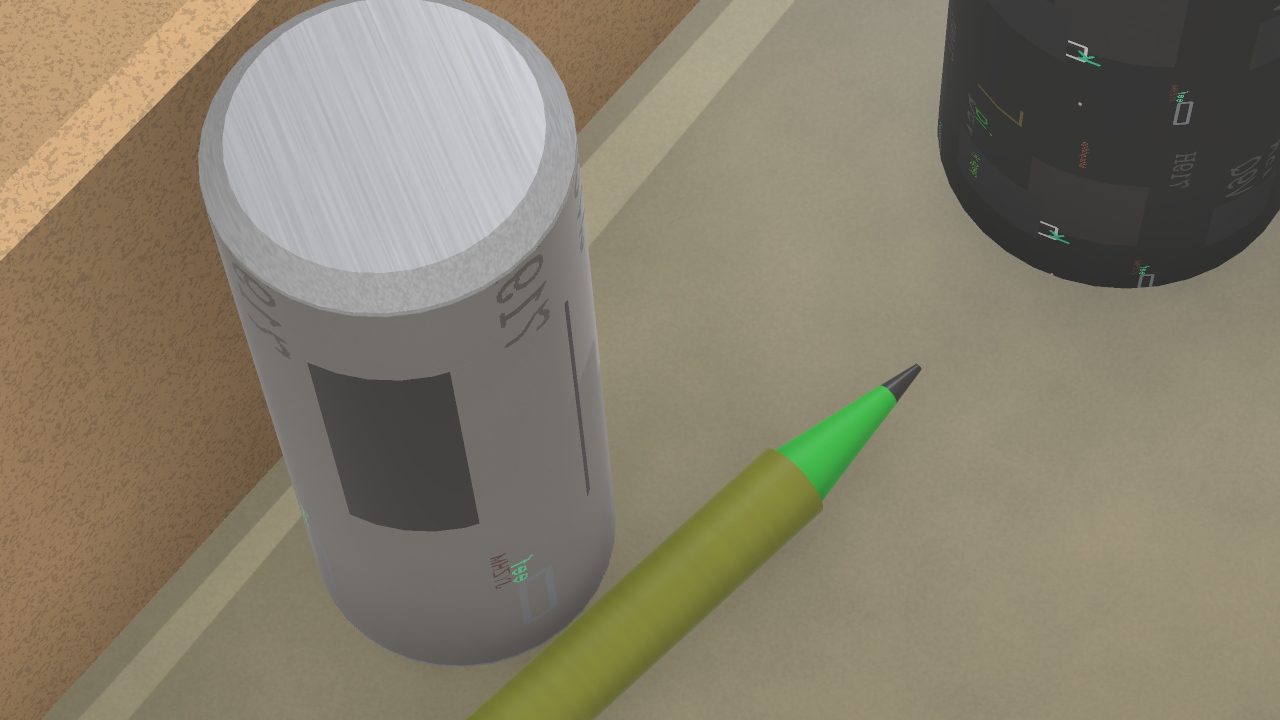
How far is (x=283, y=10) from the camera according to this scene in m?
0.462

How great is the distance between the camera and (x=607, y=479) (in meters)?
0.515

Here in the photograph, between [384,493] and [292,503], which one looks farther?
[292,503]

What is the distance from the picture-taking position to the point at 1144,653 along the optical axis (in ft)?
1.737

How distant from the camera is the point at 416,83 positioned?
1.410 feet

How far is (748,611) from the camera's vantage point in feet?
1.757

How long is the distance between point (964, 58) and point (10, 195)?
0.174 m

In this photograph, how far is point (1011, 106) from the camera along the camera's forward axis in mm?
522

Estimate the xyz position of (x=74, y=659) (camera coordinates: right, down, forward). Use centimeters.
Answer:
(-9.7, 5.1, 52.9)

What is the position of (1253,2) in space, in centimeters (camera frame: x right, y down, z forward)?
(9.6, -5.6, 47.9)

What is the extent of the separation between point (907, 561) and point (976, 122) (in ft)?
0.255

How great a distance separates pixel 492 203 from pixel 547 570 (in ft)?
0.339

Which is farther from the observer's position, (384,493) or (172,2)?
(172,2)

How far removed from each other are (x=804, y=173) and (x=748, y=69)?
0.026m

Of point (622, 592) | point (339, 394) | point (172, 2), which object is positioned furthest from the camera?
point (172, 2)

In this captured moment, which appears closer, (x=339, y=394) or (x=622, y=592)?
(x=339, y=394)

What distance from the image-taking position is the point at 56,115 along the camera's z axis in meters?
0.586

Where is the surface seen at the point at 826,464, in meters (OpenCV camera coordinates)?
(0.032, 0.018, 0.535)

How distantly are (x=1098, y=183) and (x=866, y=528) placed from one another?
7.3cm

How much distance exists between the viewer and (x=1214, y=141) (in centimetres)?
51.5

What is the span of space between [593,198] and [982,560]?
0.102 metres

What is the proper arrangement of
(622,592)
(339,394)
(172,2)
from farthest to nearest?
(172,2) → (622,592) → (339,394)

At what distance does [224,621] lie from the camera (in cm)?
53.8
